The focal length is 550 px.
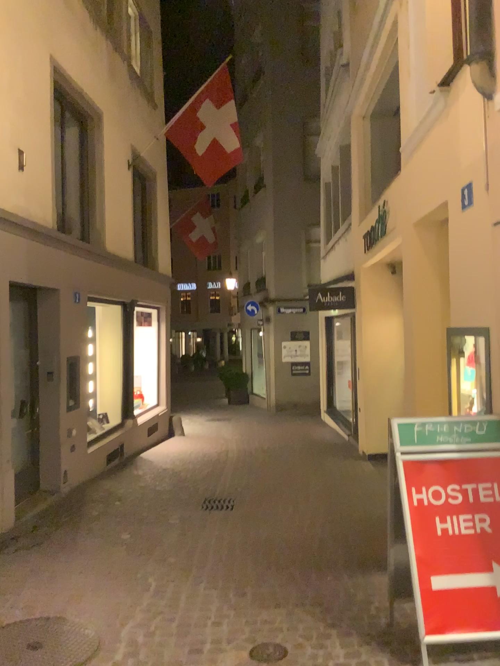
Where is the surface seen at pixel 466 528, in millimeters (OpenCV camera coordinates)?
(1126, 1050, 2875)

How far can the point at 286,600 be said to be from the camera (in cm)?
343

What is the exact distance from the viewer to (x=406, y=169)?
482 centimetres

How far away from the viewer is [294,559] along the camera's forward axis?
165 inches

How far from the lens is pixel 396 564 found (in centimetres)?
347

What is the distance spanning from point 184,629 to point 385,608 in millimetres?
1153

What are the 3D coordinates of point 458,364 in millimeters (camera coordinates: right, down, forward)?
(1513, 279, 4008)

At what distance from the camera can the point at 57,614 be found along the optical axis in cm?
329

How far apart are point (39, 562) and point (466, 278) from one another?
3.73 meters

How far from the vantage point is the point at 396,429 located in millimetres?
3033

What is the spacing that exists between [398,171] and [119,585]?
4000mm

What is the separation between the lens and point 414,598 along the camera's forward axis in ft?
9.00

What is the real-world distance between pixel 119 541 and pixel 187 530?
2.00ft

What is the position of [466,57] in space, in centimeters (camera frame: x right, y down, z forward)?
(125, -155, 319)

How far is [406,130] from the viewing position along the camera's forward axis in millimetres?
4566

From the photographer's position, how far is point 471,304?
3.77 metres
